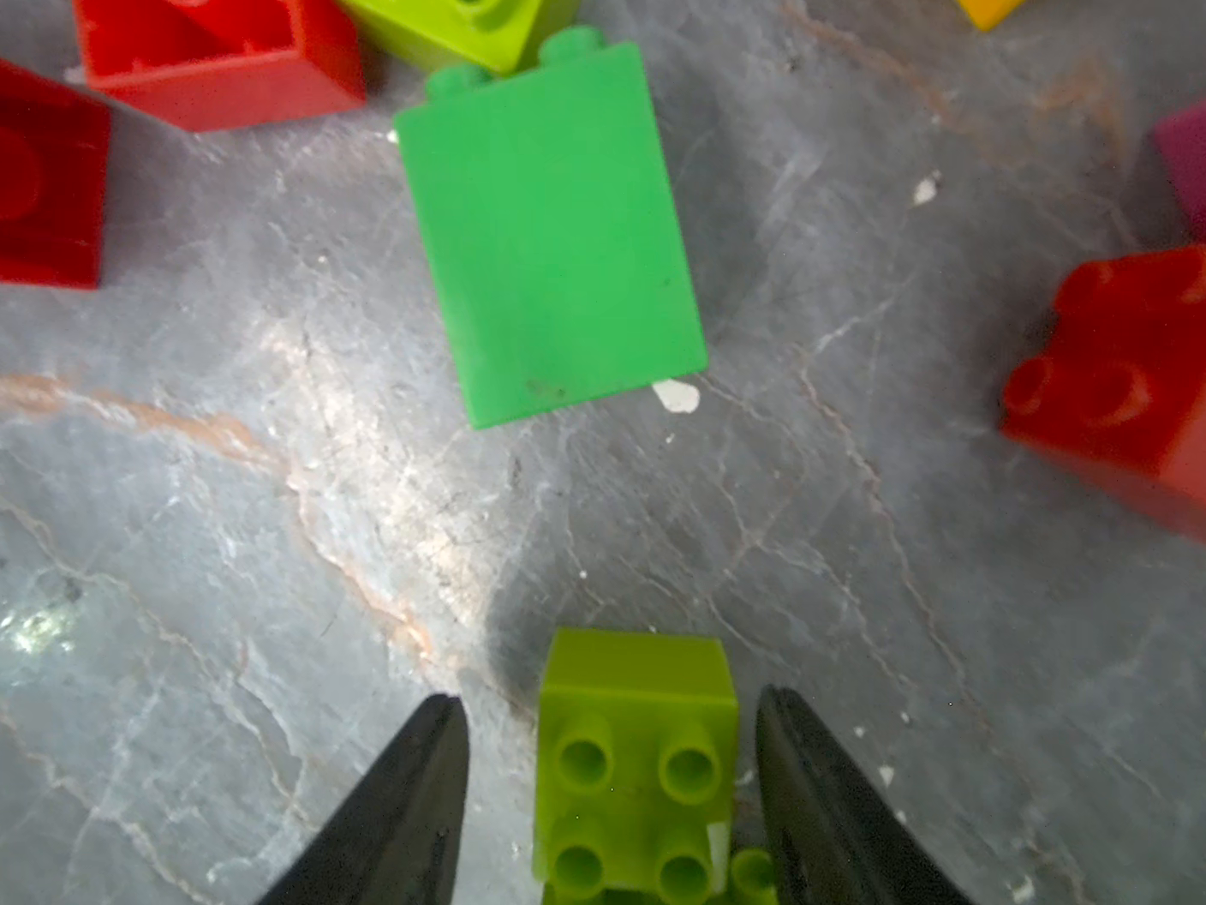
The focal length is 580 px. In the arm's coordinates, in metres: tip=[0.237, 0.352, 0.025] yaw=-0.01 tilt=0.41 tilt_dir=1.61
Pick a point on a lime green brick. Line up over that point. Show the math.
Lime green brick: at (637, 760)
Where the gripper would land: (614, 720)
Offset right in the image: about 0.004 m
Offset up in the image: about -0.003 m
Image right, in the arm's axes = (cos(yaw), sin(yaw)) = (cos(-0.01), sin(-0.01)) = (1.000, -0.010)
Image up, in the arm's axes = (-sin(yaw), cos(yaw)) = (0.010, 1.000)
Move = offset right * image right + offset up * image up = 0.004 * (1.000, -0.010) + (-0.003) * (0.010, 1.000) = (0.004, -0.003) m
Goal = tip + move = (0.237, 0.352) + (0.004, -0.003) = (0.241, 0.349) m
Distance to move = sqrt(0.004^2 + (-0.003)^2) = 0.005 m
Lined up before moving (within 0.02 m)? 0.005 < 0.02, so yes
